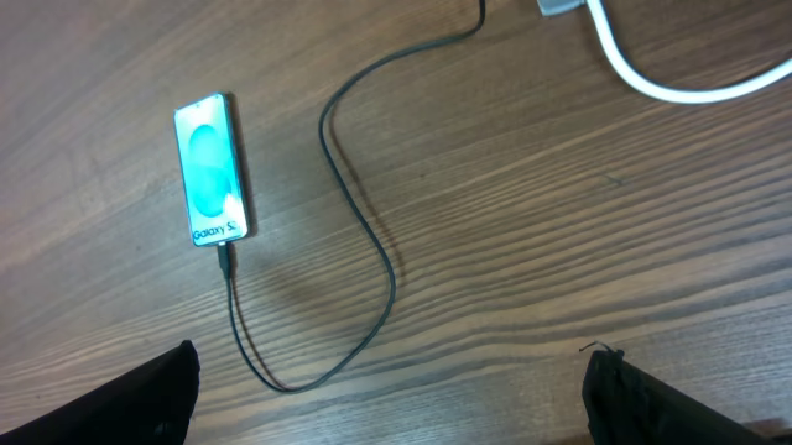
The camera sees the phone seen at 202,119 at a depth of 40.2 centimetres.
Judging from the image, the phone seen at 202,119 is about 14.4 centimetres long.
